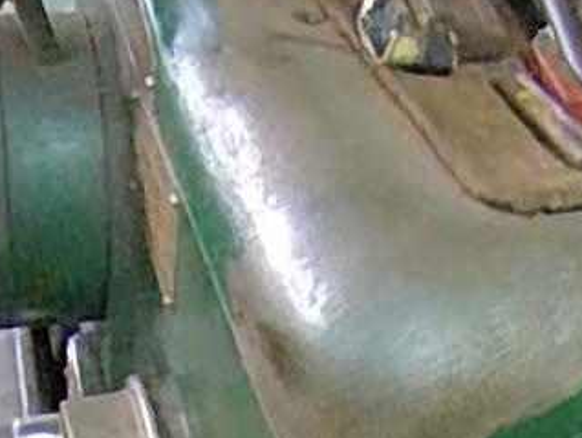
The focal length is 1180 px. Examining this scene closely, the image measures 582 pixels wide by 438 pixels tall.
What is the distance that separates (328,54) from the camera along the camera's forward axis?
0.433 metres

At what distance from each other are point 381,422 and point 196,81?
18.0 centimetres

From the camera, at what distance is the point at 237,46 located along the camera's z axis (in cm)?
44.2

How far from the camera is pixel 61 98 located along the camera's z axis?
1.906 feet

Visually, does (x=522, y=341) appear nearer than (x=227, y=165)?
Yes

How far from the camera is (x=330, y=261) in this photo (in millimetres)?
332

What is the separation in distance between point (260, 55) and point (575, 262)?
0.509 ft

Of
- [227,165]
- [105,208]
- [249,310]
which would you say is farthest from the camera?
[105,208]

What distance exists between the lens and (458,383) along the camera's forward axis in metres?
0.306

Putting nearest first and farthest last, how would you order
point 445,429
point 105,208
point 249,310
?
point 445,429
point 249,310
point 105,208

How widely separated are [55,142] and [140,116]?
5.5 cm

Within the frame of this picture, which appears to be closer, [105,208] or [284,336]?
[284,336]

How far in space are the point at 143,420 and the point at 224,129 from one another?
123 mm

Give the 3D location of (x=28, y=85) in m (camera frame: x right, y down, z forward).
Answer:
(-0.129, -0.066, 0.587)

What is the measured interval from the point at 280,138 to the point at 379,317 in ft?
0.310

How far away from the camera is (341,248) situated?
333 millimetres

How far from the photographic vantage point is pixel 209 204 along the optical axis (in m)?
0.405

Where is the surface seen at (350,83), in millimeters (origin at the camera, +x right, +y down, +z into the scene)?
(21, -47, 411)

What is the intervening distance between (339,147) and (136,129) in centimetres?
17.0

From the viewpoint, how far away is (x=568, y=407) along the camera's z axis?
0.317 m

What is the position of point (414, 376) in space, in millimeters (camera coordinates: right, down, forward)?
(32, 41, 304)

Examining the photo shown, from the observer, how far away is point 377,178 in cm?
35.9
